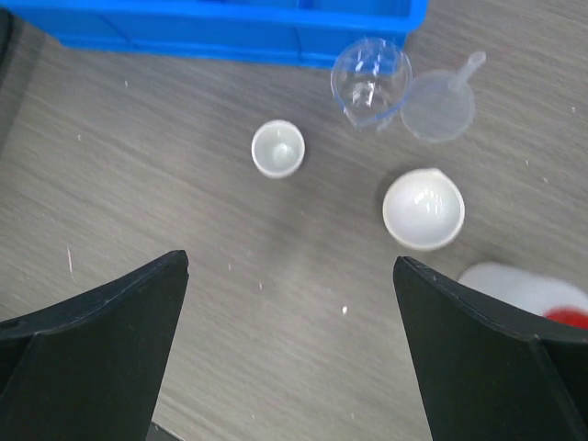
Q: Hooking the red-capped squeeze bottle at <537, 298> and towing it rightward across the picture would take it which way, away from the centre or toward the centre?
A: Away from the centre.
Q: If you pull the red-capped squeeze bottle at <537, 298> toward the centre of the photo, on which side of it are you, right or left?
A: Left.
